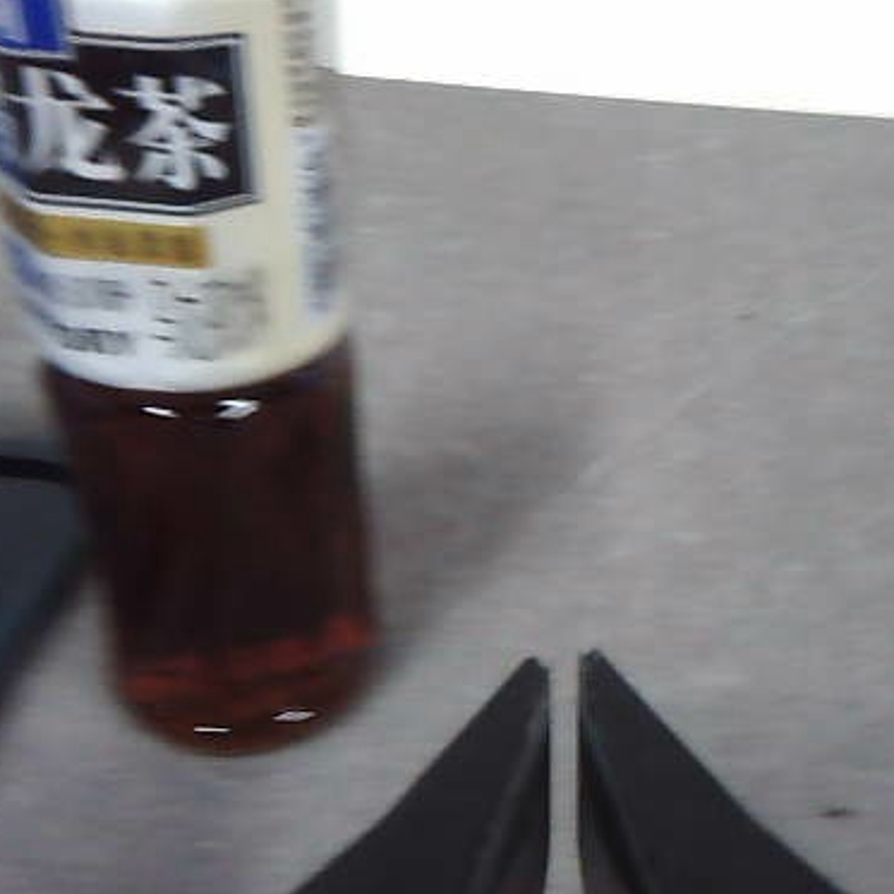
Q1. Would the hand remain short of the oolong bottle at <180, 296> following a 14 centimeters forward move along its axis? (yes/no)
A1. no

Q2. Side of the oolong bottle at <180, 296> with respect to the end effector: left or right? Answer in a sentence.
A2. To line up with the oolong bottle at <180, 296>, the gripper must shift left.

Q3. Looking through the wrist camera, do I go up or down to face the oolong bottle at <180, 296> head-on? Answer in a sentence.
A3. To point straight at the oolong bottle at <180, 296>, the robot's hand shifts in its camera picture up.

